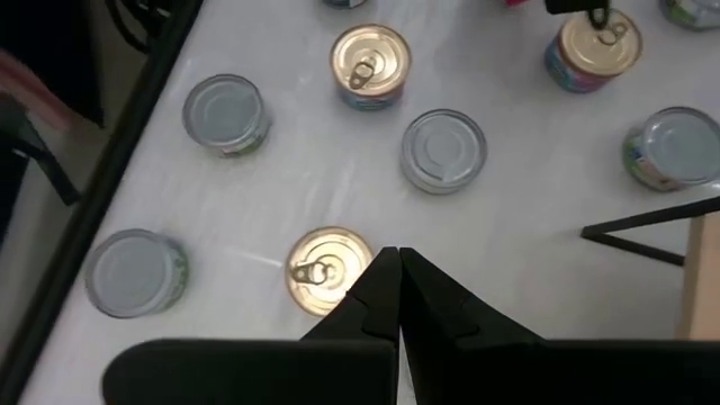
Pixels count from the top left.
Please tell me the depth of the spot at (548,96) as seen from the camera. about 0.421 meters
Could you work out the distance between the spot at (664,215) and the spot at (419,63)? about 0.287 meters
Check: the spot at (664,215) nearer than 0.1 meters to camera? no
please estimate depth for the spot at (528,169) about 0.402 meters
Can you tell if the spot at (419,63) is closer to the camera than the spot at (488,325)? no
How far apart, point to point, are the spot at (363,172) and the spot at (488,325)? about 0.346 meters
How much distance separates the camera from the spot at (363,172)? about 0.403 meters
